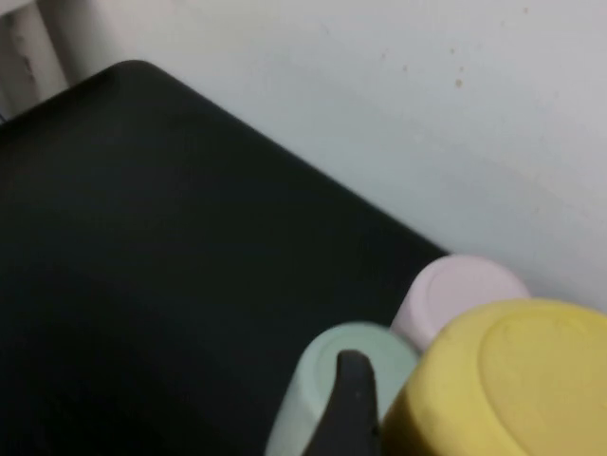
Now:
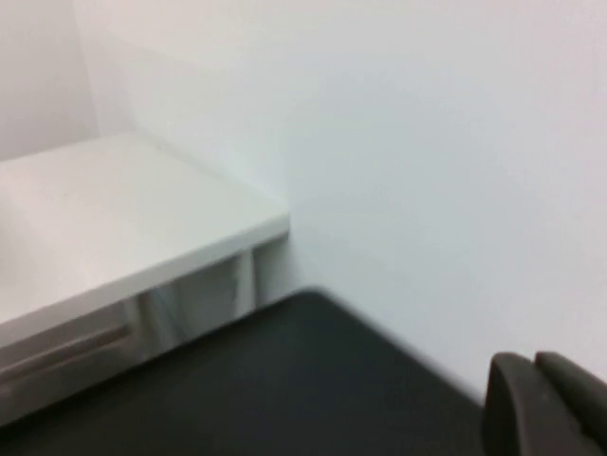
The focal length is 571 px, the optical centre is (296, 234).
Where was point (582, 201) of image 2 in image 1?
out of view
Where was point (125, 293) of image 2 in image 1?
out of view
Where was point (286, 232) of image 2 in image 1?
out of view
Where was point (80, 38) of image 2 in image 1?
out of view
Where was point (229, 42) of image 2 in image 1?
out of view
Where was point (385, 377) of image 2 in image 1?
[205, 195]
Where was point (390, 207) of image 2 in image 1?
out of view
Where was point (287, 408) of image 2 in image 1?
[44, 261]
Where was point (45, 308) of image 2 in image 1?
out of view
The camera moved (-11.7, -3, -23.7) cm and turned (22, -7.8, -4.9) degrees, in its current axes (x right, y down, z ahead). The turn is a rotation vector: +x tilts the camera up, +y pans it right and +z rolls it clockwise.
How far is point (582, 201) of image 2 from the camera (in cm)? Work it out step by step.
Match in image 1: out of view, so can't triangulate
Estimated depth ≈ 44.7 cm
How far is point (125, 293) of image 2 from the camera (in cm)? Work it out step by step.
Match in image 1: out of view, so can't triangulate
Estimated depth ≈ 67.7 cm
